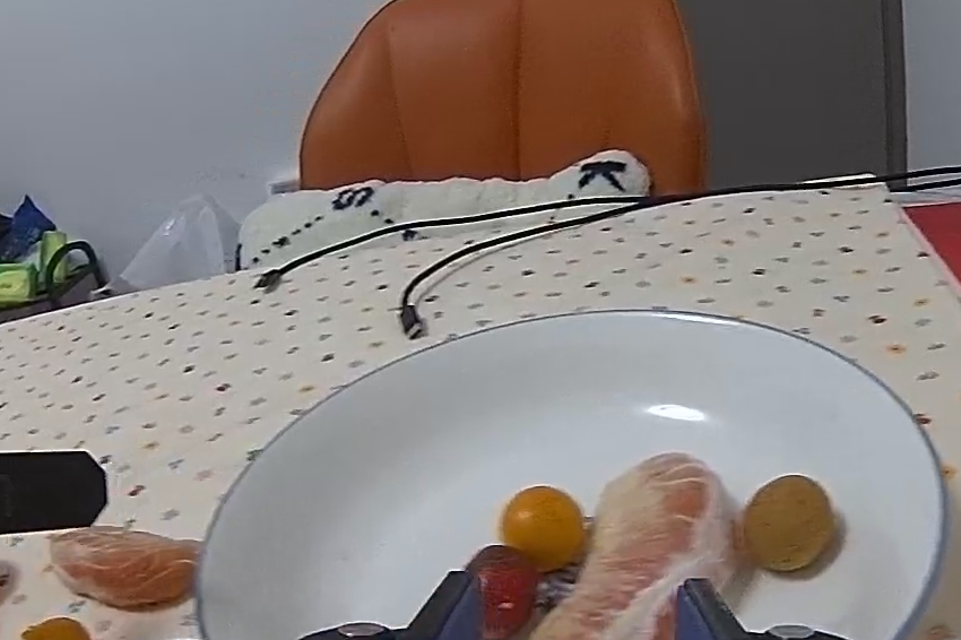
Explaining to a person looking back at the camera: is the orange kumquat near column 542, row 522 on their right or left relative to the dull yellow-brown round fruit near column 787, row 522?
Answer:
Right
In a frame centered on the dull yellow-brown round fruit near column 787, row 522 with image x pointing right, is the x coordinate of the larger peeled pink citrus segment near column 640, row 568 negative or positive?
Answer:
Negative
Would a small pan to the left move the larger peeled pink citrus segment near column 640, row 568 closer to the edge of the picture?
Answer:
Yes
